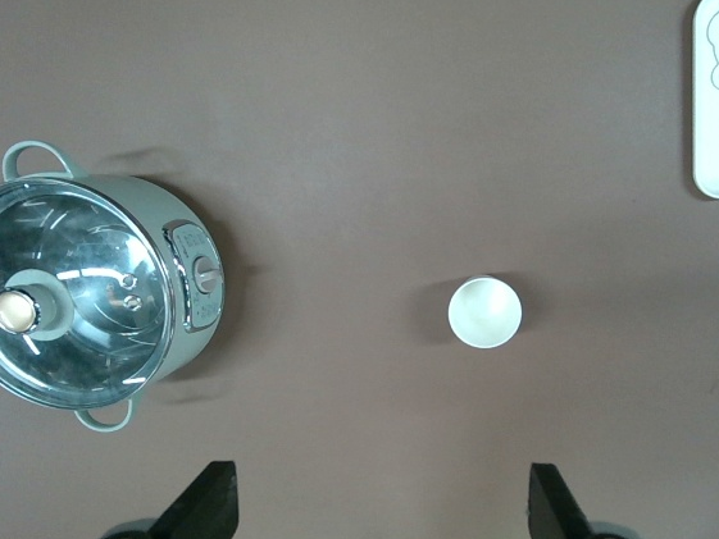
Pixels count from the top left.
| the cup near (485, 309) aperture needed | 3.0 inches |
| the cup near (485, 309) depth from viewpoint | 21.6 inches |
